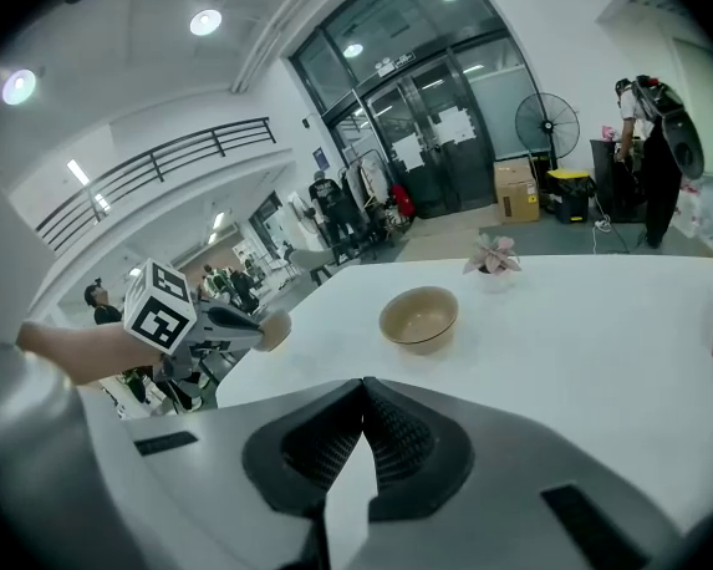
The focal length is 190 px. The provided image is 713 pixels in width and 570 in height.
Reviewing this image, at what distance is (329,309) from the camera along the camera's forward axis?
0.508m

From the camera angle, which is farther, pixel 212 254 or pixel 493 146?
pixel 212 254

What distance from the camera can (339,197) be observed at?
2497 mm

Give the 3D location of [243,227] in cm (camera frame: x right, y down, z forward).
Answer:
(-329.8, -168.5, 491.3)

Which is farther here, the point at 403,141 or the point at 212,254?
the point at 212,254

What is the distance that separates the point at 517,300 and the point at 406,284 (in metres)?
0.236

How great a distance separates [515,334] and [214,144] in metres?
4.810

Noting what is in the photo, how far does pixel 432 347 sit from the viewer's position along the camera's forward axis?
0.785 feet

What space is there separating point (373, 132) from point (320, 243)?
2.519m

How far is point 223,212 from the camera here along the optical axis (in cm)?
400.1

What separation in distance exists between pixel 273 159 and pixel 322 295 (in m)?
4.206

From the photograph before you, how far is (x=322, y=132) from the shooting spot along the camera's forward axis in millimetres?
3057

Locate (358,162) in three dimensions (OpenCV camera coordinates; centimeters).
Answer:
(3.2, -205.4, 283.3)

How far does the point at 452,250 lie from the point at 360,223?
1.301 m

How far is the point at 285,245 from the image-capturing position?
5079 millimetres

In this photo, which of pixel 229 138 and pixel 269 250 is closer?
pixel 229 138

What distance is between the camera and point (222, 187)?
2.935m

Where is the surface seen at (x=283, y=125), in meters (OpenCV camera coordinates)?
(-1.613, -3.474, 3.233)

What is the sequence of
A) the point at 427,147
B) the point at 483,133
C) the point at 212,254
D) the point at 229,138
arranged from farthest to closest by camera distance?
the point at 212,254
the point at 229,138
the point at 427,147
the point at 483,133

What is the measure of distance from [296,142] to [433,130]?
2759 millimetres

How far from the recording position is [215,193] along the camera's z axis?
3.027m

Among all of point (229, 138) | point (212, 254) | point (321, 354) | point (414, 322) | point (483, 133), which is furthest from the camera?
point (212, 254)

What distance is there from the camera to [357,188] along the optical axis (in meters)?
3.075
